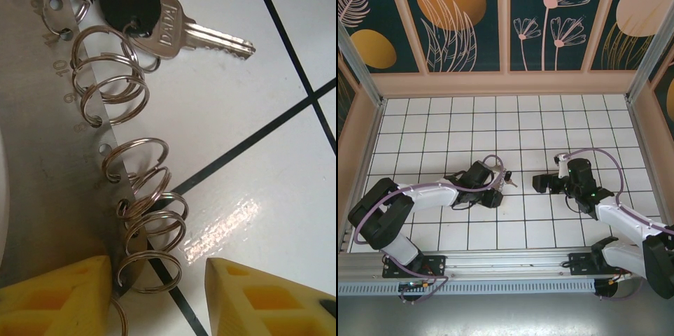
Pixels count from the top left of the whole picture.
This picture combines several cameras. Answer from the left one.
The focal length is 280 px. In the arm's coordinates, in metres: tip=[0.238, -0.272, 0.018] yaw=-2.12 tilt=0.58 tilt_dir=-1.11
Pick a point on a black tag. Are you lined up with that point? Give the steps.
Black tag: pixel (131, 14)
Going straight down, the gripper lands at: (149, 262)
Offset right in the image ≈ -0.008 m
Offset up in the image ≈ 0.090 m
Image right, in the arm's axes = (cos(yaw), sin(yaw)) = (cos(-2.12), sin(-2.12)) = (-0.522, -0.853)
Image up, in the arm's axes = (-sin(yaw), cos(yaw)) = (0.853, -0.522)
Move = offset right × image right + offset up × image up = -0.008 × (-0.522, -0.853) + 0.090 × (0.853, -0.522) = (0.081, -0.040) m
Target = tip + move = (0.238, -0.272) + (0.081, -0.040) = (0.319, -0.312) m
Distance to move = √(0.081² + (-0.040)²) = 0.090 m
Lined up (within 0.02 m)? 0.090 ≥ 0.02, so no
